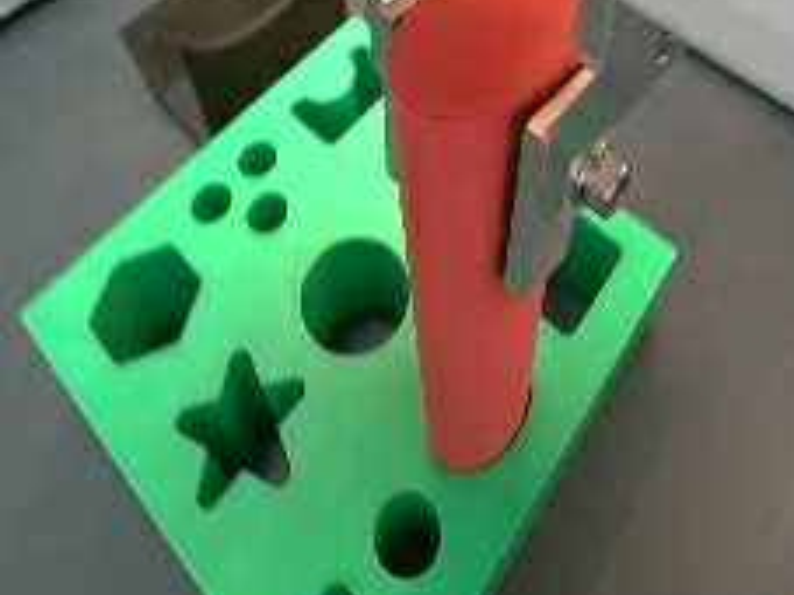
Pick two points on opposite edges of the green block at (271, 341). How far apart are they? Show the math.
Real span ≈ 23.3 cm
Opposite edges: (113, 229), (529, 524)
Span in the image = √((529 - 113)² + (524 - 229)²) = 510 px
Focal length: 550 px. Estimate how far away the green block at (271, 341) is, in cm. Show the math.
Depth = focal length × real span / span in the image = 550 × 23.3 / 510 = 25.1 cm
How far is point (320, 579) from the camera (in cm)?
20.8
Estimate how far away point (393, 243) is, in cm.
27.5
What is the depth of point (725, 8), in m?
0.068
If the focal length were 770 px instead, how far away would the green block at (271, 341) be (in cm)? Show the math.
Depth = focal length × real span / span in the image = 770 × 23.3 / 510 = 35.2 cm
